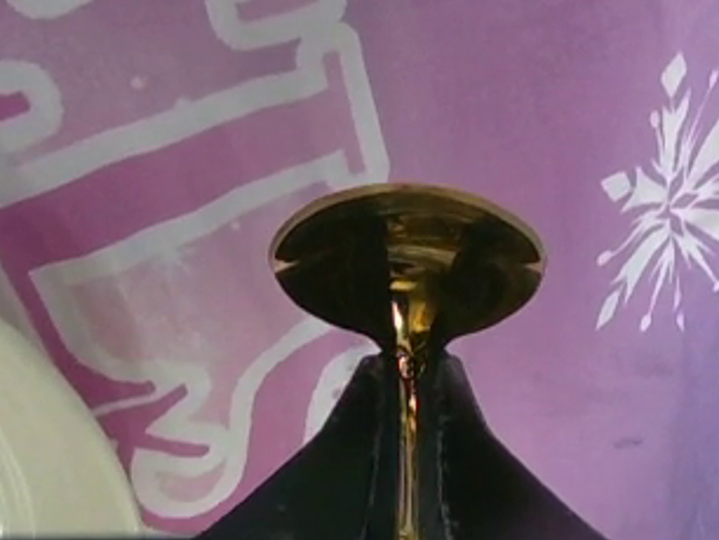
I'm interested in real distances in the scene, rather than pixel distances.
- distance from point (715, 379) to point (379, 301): 0.171 m
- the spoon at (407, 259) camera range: 0.127 m
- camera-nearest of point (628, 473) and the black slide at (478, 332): not in frame
